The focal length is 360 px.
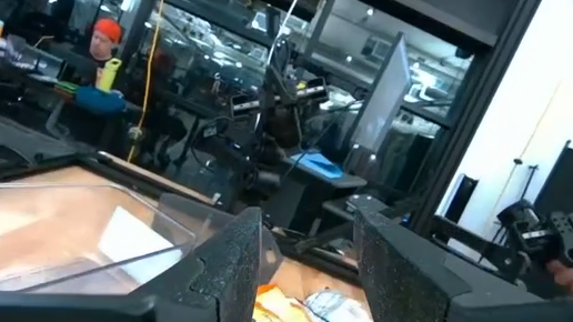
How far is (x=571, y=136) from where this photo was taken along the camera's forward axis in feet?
9.460

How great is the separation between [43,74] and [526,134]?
3.406 m

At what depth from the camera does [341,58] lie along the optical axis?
11.631ft

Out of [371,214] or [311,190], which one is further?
[311,190]

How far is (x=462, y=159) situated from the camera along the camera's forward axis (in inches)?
30.56

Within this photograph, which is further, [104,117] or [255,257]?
[104,117]

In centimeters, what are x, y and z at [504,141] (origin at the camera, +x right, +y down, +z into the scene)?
(173.3, -15.5, 290.5)

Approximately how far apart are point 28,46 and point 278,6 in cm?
209.8

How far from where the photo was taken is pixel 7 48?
75.13 inches

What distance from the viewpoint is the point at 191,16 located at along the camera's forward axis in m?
3.303

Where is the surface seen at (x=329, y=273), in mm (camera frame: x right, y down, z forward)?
(92, 245, 787)

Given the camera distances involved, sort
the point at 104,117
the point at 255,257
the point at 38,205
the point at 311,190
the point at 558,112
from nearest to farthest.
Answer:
the point at 255,257 → the point at 38,205 → the point at 311,190 → the point at 104,117 → the point at 558,112

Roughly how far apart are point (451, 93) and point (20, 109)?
394.6 centimetres

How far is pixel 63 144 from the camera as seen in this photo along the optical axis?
2929mm

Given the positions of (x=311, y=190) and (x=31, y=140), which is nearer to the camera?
(x=311, y=190)

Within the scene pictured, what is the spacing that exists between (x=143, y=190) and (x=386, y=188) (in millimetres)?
3132

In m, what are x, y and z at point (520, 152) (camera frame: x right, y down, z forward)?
(1.860, -0.067, 2.912)

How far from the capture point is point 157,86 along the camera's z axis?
3.346 metres

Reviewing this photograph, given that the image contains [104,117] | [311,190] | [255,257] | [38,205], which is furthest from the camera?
[104,117]

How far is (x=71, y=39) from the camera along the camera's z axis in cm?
305.7

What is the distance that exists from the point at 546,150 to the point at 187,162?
3.099m

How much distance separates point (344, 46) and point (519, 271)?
309.5 cm

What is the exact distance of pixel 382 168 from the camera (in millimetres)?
3598
